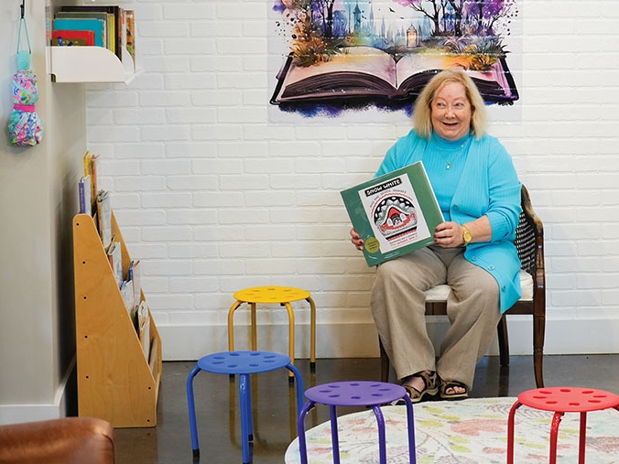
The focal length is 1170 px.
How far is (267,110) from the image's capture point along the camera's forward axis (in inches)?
198

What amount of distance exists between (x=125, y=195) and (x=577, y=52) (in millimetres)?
2039

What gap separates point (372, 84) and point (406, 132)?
9.9 inches

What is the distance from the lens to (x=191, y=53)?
16.4 feet

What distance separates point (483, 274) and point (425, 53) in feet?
3.51

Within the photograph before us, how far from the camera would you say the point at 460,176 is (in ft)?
15.4

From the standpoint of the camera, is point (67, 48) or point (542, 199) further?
point (542, 199)

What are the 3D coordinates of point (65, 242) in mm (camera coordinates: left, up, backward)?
(907, -37, -4413)

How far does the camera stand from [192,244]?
16.9 ft

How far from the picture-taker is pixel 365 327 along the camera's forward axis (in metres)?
5.18

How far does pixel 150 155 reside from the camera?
507 centimetres

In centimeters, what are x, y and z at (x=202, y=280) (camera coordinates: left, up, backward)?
(47, -21, -517)

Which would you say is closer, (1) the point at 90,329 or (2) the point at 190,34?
(1) the point at 90,329

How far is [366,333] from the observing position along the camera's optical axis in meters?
5.19

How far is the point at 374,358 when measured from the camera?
5.18 m

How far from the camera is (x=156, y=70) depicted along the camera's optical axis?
5.02m

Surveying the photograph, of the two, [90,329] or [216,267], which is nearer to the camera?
[90,329]

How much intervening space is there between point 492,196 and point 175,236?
1.40 metres

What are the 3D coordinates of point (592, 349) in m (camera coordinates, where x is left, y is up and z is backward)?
(-1.26, -0.52, -5.18)

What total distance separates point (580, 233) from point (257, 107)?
4.97 feet

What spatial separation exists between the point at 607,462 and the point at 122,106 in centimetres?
254
